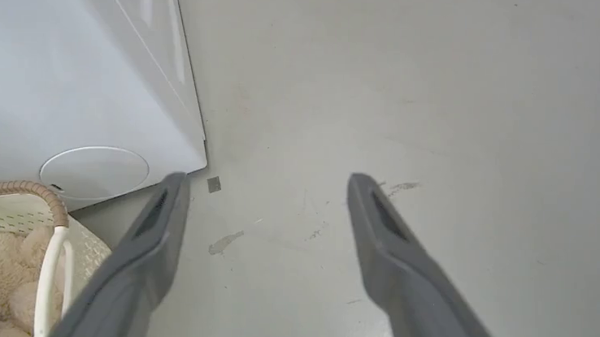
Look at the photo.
How far away from the viewer does the surface at (312,316) sit?
A: 297.2 cm
B: 41.4 cm
C: 79.8 cm
D: 154.0 cm

B

Which object lies further away from the lens, the surface at (563,54) or the surface at (197,325)?
A: the surface at (563,54)
B: the surface at (197,325)

A

distance from camera to the surface at (206,262)?
A: 45.3 cm
B: 70.5 cm

A

